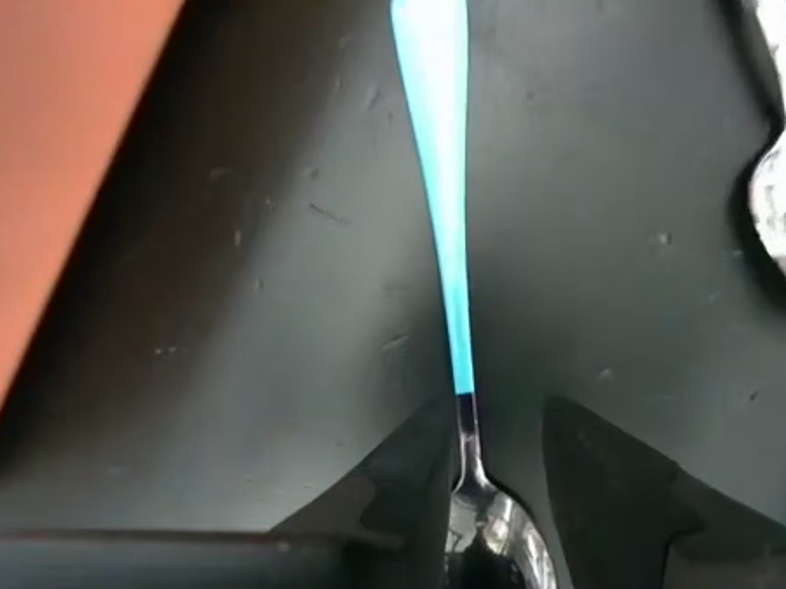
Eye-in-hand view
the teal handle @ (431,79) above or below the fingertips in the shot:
Above.
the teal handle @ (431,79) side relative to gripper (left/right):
Left.
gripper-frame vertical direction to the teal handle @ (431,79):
Up.
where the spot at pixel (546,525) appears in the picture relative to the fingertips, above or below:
Below.
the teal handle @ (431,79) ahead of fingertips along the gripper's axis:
5.2cm.
